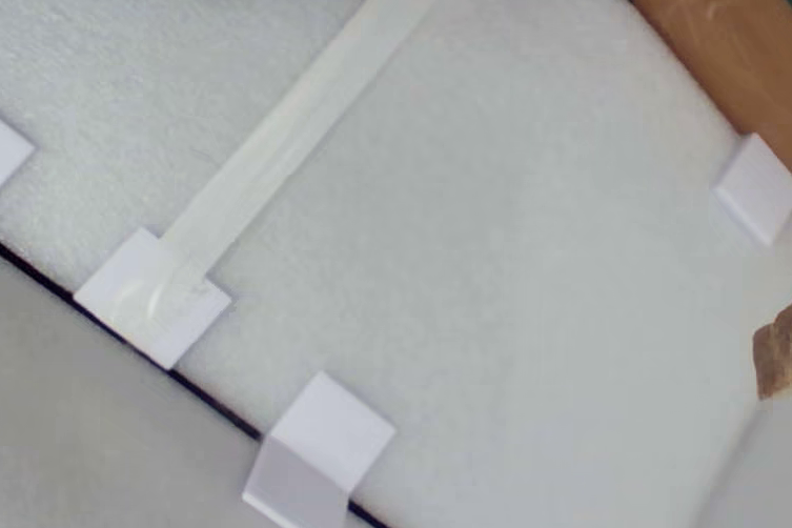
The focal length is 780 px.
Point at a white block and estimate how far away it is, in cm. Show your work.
Position in the image: (758, 190)
Edge pixels: (730, 159), (788, 217)
Apparent size = sqrt((788 - 730)**2 + (217 - 159)**2) = 82 px
Physical size ~ 7.9 cm
Distance from the camera = focal length * physical size / apparent size = 780 * 7.9 / 82 = 75.1 cm
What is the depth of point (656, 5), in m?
0.658
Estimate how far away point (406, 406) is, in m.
0.571
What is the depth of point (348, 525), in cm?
53.3
